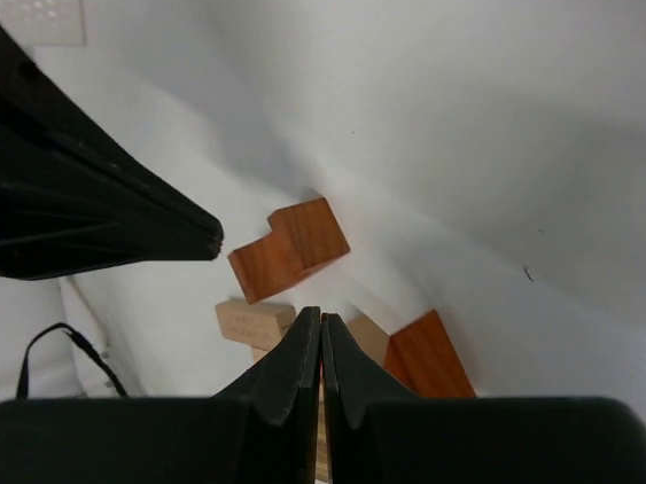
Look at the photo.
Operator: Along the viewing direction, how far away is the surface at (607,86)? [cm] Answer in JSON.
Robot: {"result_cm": 12.1}
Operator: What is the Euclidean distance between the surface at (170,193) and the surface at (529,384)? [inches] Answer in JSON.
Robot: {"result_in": 5.8}
